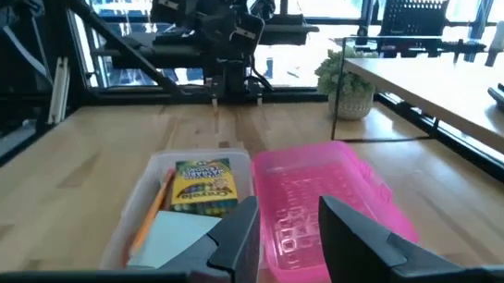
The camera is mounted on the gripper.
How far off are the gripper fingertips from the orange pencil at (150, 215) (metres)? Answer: 0.239 metres, roughly.
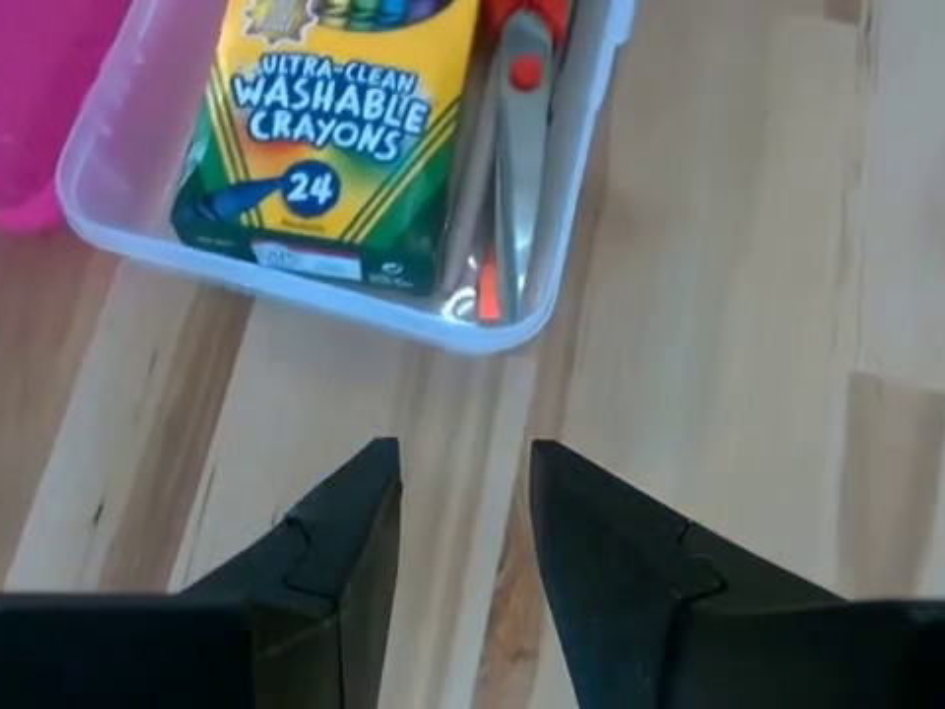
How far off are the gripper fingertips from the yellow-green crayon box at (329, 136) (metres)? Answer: 0.103 metres, roughly.
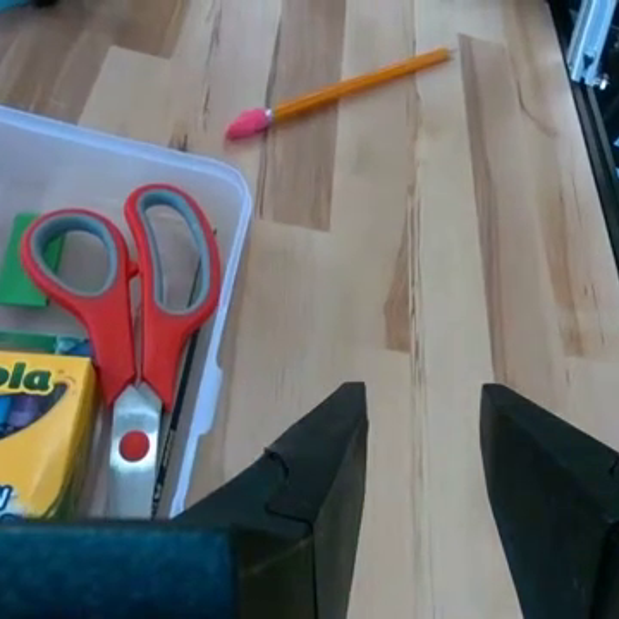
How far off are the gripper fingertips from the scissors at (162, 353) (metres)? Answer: 0.135 metres, roughly.
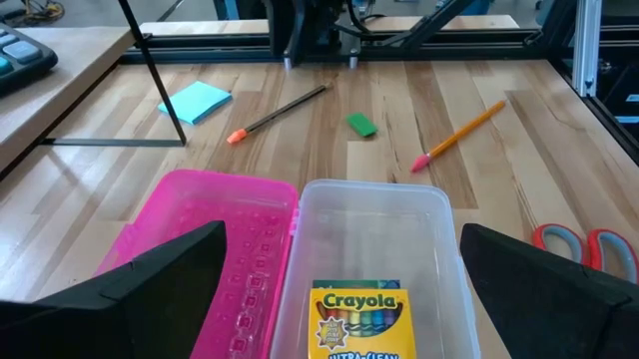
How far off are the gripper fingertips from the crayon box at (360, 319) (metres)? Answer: 0.131 metres, roughly.
